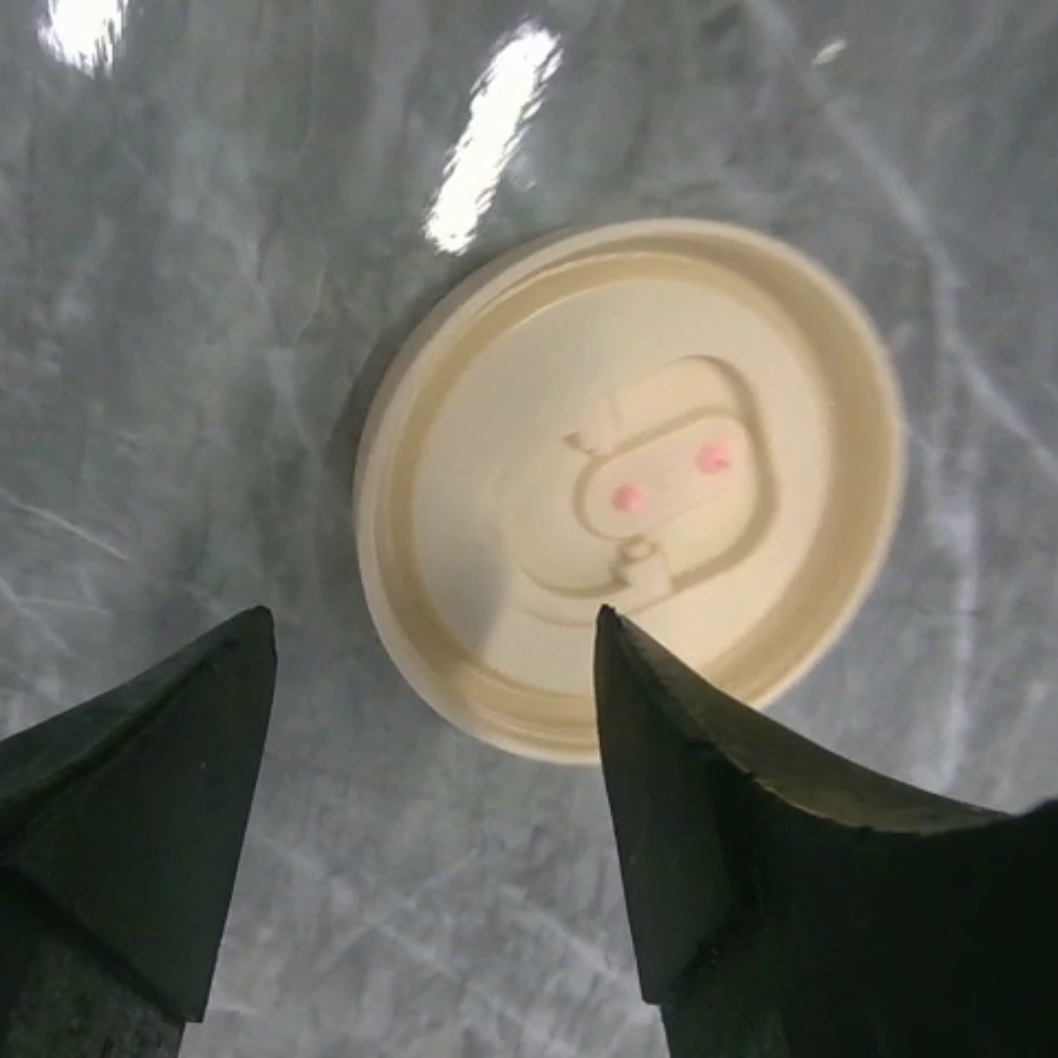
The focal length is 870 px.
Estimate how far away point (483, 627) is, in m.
0.189
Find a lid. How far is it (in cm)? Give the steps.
Pixel: (642, 419)
Edge pixels: (362, 572), (896, 389)
Apparent size = sqrt((896 - 362)**2 + (572 - 389)**2) = 564 px
Real size ~ 11.6 cm
Depth = focal length * real size / apparent size = 870 * 11.6 / 564 = 17.9 cm
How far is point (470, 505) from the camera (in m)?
0.179
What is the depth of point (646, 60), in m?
0.164
